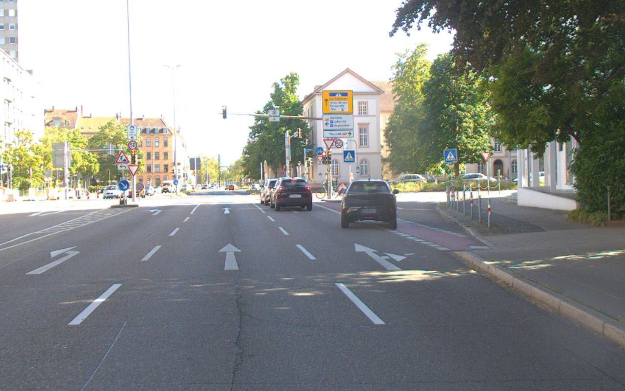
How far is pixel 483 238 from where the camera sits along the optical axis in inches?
729

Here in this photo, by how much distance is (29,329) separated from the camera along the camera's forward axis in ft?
23.3

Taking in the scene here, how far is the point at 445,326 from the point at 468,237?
1136 centimetres

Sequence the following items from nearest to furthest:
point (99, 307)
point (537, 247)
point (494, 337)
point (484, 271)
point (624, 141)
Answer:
point (494, 337) → point (99, 307) → point (484, 271) → point (537, 247) → point (624, 141)

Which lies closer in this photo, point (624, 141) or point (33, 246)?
point (33, 246)

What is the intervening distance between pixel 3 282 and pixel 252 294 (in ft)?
13.8

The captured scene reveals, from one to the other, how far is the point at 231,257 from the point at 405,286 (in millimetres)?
4713

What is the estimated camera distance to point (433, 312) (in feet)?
27.3

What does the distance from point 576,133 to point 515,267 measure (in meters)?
12.0

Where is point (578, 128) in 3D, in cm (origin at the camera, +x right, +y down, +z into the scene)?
(908, -217, 2370)

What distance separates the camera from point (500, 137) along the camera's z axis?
80.5 ft

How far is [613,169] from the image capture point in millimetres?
19033

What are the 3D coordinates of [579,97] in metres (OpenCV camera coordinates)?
(7.78, -2.72, 20.21)

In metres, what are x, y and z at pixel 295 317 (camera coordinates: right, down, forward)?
(-0.19, 1.32, 7.80)

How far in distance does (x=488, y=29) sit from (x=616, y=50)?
638 centimetres

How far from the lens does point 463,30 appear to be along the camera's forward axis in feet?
42.6

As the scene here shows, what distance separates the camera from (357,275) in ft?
36.8

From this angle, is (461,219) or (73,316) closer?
(73,316)

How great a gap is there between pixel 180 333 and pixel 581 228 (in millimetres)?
15309

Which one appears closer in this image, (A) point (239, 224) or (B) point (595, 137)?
(B) point (595, 137)

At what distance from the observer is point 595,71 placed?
19.9 m

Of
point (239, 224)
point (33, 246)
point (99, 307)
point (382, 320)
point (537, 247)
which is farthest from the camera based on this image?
point (239, 224)

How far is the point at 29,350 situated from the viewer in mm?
6284
